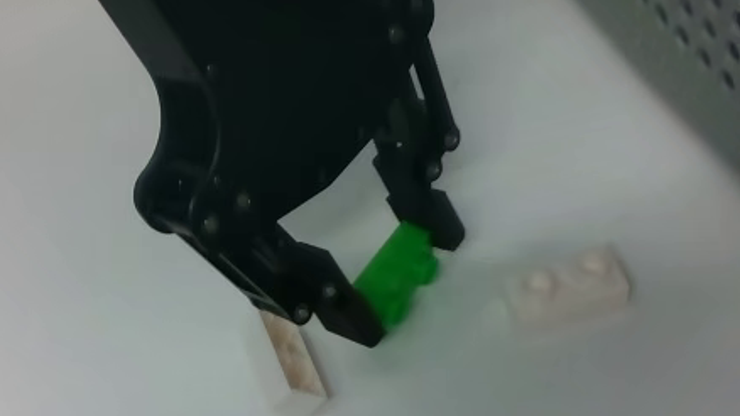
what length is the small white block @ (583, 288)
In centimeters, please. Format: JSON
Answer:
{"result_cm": 3.4}
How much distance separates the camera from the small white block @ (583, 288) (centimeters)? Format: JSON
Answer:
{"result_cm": 28.6}
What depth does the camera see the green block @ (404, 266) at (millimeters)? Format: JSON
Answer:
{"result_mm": 295}
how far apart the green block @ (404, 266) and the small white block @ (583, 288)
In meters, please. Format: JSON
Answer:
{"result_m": 0.050}
